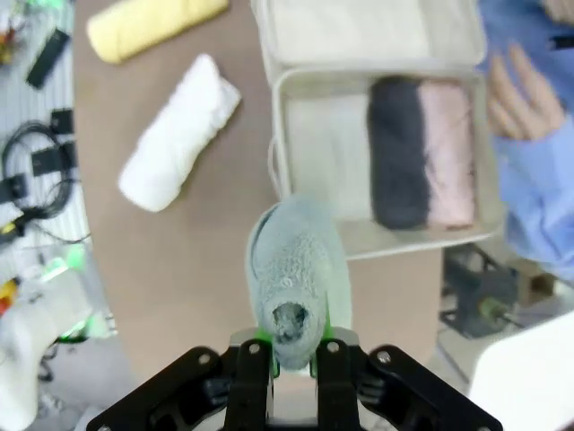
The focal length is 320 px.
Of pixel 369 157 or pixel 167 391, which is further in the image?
pixel 369 157

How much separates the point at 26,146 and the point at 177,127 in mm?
519

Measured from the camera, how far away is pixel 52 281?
1.836ft

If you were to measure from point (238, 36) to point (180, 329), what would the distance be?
494mm

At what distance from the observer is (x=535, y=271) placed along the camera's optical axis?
1.38 metres

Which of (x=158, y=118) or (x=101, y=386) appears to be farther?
(x=101, y=386)

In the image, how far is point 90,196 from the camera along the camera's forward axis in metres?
0.48

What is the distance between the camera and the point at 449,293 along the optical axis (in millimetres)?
1547

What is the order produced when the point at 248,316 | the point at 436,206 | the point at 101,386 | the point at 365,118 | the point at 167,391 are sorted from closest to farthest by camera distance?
1. the point at 167,391
2. the point at 436,206
3. the point at 365,118
4. the point at 248,316
5. the point at 101,386

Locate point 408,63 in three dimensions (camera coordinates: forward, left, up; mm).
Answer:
(328, -139, 184)

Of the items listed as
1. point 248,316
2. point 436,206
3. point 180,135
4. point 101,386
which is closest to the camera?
point 180,135

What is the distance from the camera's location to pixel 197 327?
53.3 cm

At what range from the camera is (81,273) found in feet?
2.11

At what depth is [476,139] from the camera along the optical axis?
389mm

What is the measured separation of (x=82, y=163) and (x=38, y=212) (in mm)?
285

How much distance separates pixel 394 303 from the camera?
539 mm

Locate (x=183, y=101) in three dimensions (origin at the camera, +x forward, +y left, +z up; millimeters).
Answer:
(385, 135, 156)

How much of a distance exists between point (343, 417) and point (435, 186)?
0.41 metres

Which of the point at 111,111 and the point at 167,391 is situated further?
the point at 111,111

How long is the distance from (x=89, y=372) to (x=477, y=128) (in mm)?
2169

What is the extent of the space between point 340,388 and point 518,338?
765 mm

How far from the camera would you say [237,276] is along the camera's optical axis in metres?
0.52

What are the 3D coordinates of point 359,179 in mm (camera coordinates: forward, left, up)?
(487, -108, 67)
